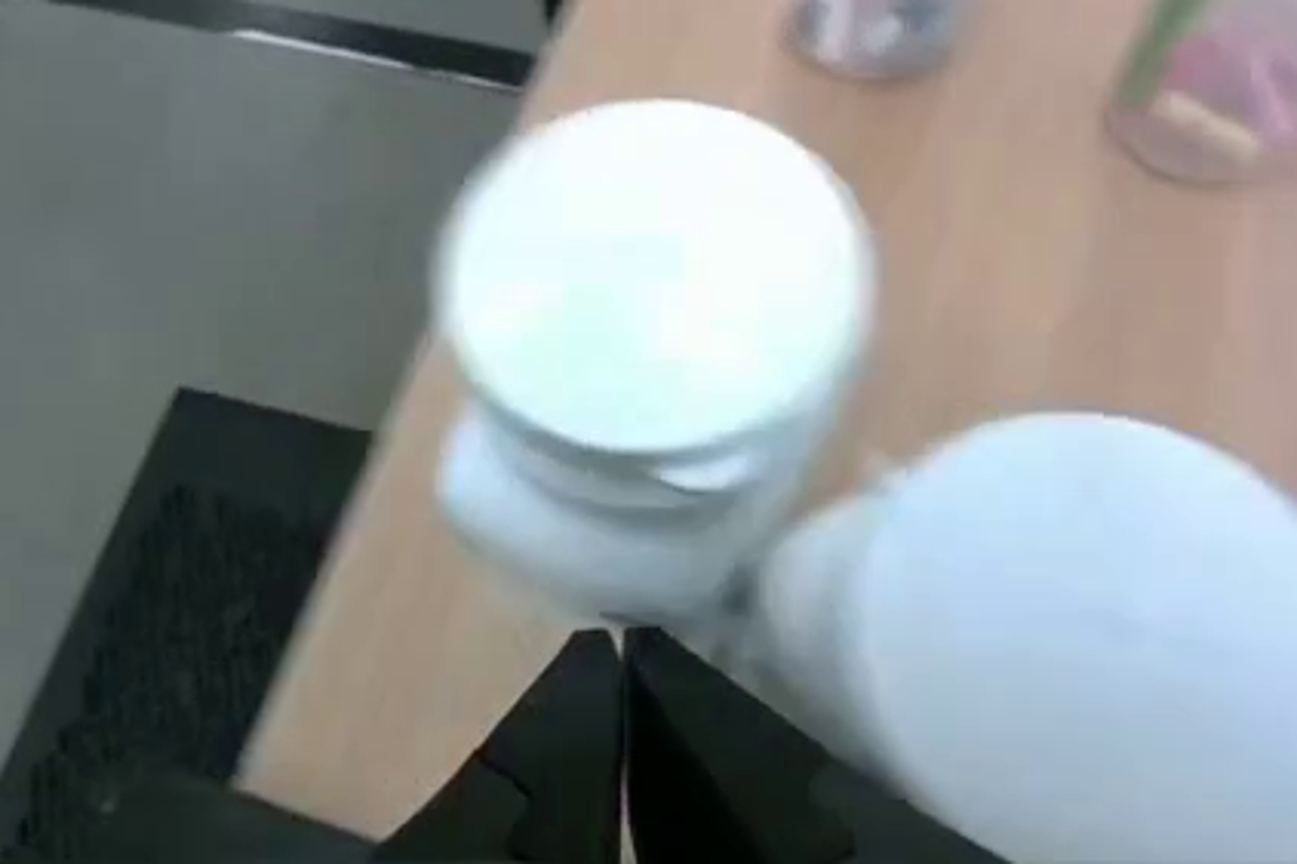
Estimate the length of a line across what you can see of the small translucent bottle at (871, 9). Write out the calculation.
Real size ~ 3.3 cm
Edges: (794, 9), (966, 9)
Size in the image = 966 - 794 = 172 px
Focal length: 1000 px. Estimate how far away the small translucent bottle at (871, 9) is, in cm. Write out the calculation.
Depth = focal length * real size / size in the image = 1000 * 3.3 / 172 = 19.2 cm
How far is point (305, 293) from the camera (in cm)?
131.6
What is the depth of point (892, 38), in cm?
19.2
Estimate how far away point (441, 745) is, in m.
0.154
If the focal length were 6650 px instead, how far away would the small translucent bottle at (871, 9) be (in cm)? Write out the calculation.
Depth = focal length * real size / size in the image = 6650 * 3.3 / 172 = 127.6 cm
